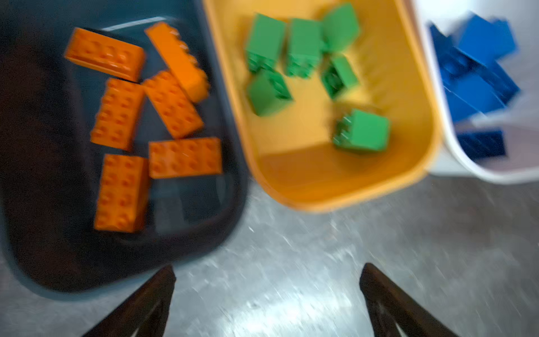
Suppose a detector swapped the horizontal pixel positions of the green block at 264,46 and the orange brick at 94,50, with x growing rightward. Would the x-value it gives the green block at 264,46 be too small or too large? too small
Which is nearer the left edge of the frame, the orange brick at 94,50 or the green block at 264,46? the orange brick
